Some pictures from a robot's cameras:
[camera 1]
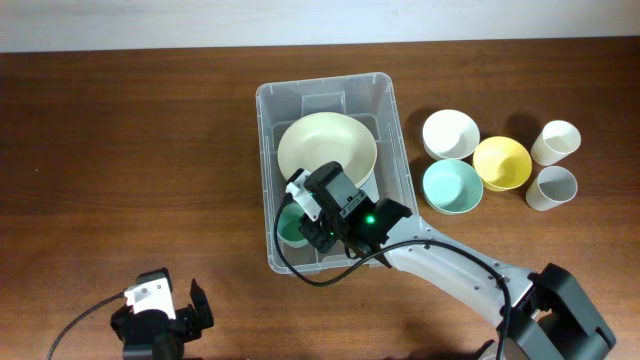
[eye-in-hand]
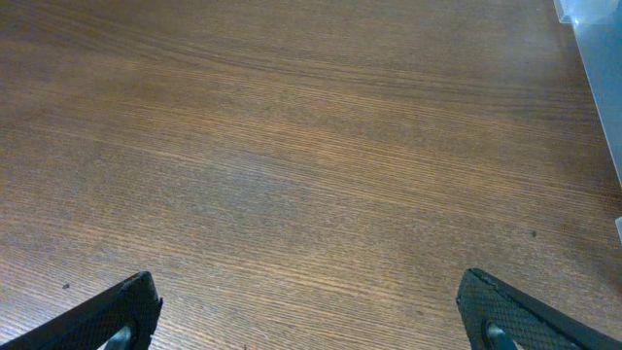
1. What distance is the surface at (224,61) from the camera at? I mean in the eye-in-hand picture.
About 31.0 cm
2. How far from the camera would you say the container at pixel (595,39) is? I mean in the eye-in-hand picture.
About 29.0 cm
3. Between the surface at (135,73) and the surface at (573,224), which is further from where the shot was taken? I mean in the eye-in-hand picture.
The surface at (135,73)
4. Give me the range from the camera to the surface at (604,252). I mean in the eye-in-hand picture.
About 21.0 cm
